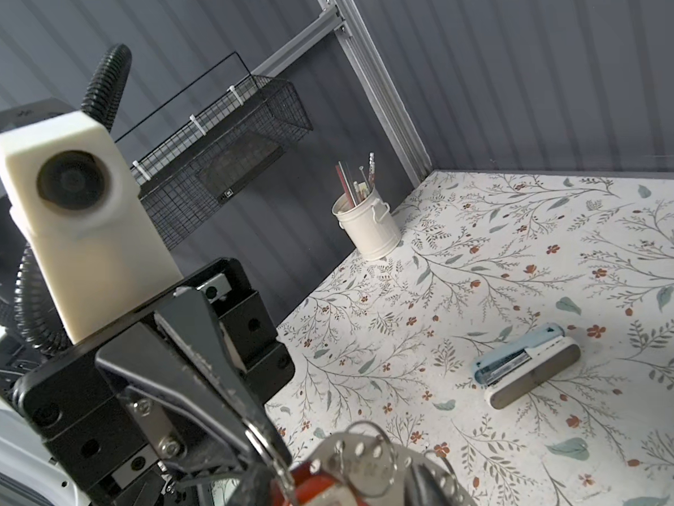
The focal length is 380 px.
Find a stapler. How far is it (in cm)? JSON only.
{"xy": [525, 362], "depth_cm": 39.5}
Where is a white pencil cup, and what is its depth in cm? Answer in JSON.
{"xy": [370, 225], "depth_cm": 71.5}
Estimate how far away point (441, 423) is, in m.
0.43
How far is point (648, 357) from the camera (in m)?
0.35
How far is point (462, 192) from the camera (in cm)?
74.9
